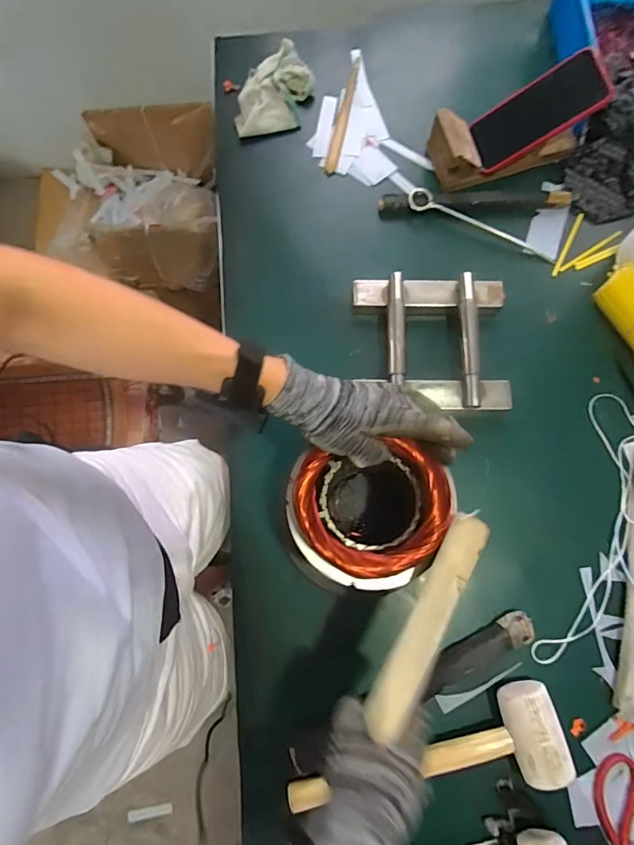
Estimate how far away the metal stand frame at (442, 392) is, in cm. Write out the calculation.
Opposite edges: (352, 302), (504, 302)
True size ≈ 19.6 cm
Apparent size = 504 − 352 = 152 px
Focal length ≈ 470 px
Distance = focal length × true size / apparent size = 470 × 19.6 / 152 = 60.6 cm
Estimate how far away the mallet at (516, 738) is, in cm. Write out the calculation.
Opposite edges: (286, 790), (574, 765)
True size ≈ 30.3 cm
Apparent size = √((574 − 286)² + (790 − 765)²) = 289 px
Distance = focal length × true size / apparent size = 470 × 30.3 / 289 = 49.3 cm
